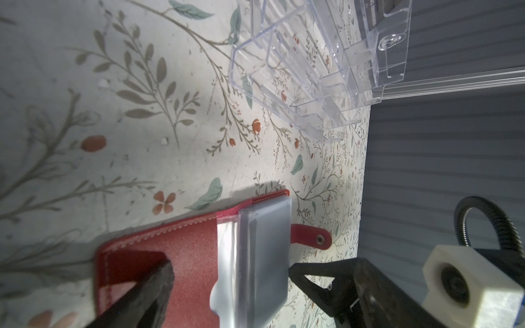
<question>What's the approach-axis offset to the grey card seen at (264,255) from the fingertips?
A: 1.2 centimeters
B: 2.0 centimeters
C: 3.3 centimeters
D: 0.7 centimeters</question>
<answer>C</answer>
